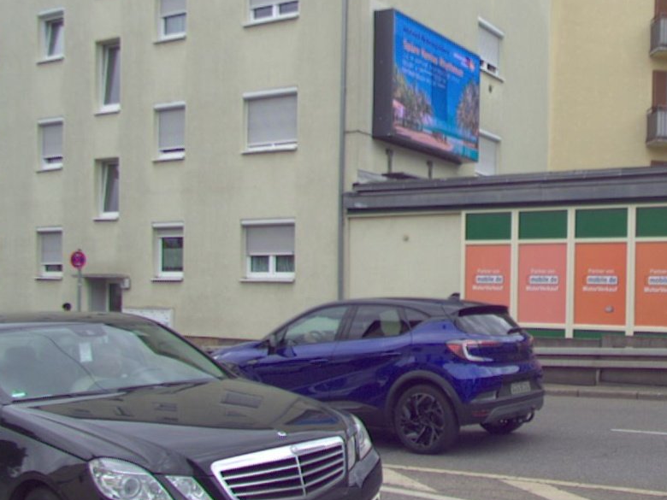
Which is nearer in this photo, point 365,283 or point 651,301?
point 651,301

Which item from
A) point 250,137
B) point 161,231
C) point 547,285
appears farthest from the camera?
point 161,231

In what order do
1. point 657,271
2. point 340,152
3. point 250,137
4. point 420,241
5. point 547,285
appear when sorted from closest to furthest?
point 657,271 → point 547,285 → point 420,241 → point 340,152 → point 250,137

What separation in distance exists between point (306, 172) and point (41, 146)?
9463 millimetres

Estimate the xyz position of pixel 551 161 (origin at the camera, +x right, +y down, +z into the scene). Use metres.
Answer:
(7.08, -2.82, 27.08)

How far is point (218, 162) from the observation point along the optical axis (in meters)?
21.1

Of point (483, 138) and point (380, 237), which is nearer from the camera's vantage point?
point (380, 237)

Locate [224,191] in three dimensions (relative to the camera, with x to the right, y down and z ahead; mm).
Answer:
(-2466, -1306, 20874)

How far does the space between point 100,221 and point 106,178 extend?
1281mm

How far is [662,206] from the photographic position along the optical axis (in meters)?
14.5

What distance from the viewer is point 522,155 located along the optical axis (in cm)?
2556

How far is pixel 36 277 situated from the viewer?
82.3 feet

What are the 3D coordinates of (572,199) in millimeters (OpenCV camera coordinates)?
(4428, -926, 15388)

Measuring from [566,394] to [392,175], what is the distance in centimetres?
1243

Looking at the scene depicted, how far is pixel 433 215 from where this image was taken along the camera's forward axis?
686 inches

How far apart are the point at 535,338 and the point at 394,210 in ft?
34.0

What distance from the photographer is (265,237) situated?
20.3m

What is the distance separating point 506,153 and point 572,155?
12.1ft

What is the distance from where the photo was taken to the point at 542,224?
15943 millimetres

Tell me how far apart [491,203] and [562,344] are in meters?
8.86

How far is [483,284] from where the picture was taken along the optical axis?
16596 millimetres

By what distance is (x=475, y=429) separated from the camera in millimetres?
7851

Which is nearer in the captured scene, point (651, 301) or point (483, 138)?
point (651, 301)
